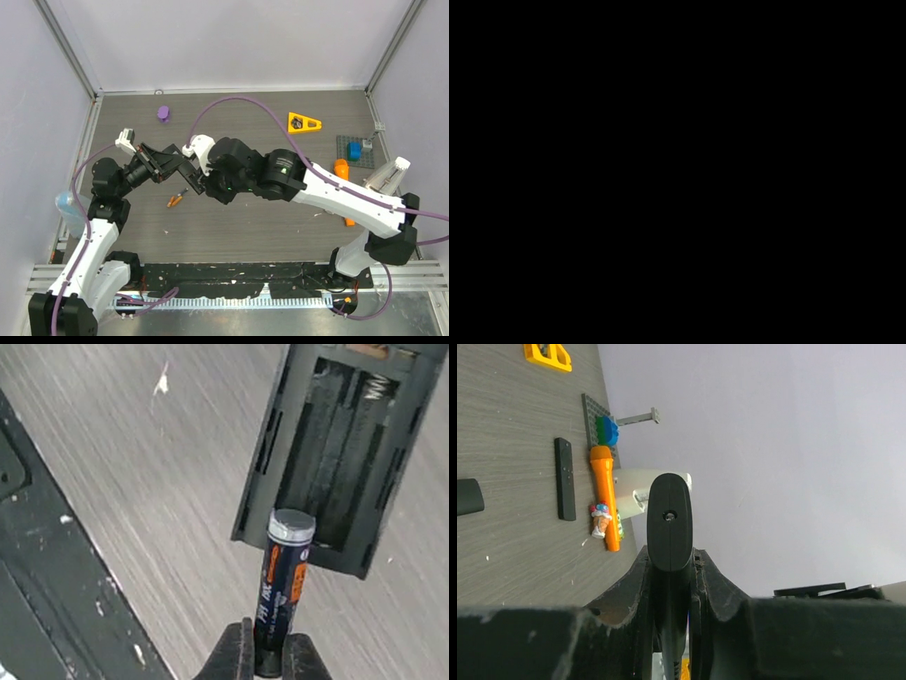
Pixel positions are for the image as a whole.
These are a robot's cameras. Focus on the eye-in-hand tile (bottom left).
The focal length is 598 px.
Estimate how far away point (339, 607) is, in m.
0.416
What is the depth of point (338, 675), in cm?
41.9
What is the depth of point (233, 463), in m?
0.411
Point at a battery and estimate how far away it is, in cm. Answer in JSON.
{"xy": [284, 591], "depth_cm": 13.1}
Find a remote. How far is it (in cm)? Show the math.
Pixel: (339, 432)
Endpoints: (282, 364), (426, 411)
Apparent span = √((426 − 282)² + (411 − 364)²) = 151 px
True span ≈ 3.8 cm
Depth = focal length × true span / apparent span = 598 × 3.8 / 151 = 15.0 cm
